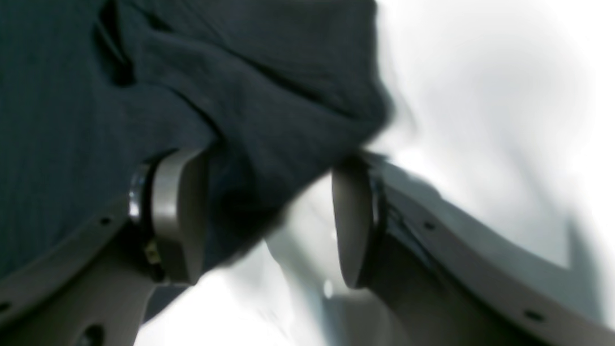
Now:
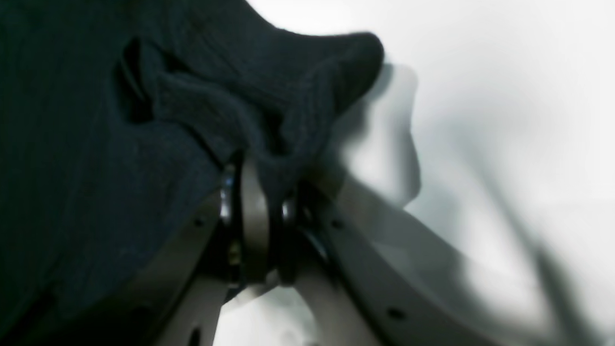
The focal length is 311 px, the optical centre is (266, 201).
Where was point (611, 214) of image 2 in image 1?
out of view
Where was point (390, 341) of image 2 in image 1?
on the gripper
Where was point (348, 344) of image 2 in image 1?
on the gripper
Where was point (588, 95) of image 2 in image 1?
out of view
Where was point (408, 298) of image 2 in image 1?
on the gripper
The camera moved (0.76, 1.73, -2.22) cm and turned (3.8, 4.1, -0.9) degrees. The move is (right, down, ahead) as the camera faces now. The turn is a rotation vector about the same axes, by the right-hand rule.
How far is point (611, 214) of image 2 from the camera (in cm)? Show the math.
Match in image 1: out of view, so can't triangulate
Estimated depth ≈ 9.0 cm
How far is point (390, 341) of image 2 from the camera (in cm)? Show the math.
Match in image 1: it moves with the camera, so can't triangulate
Estimated depth ≈ 5.1 cm
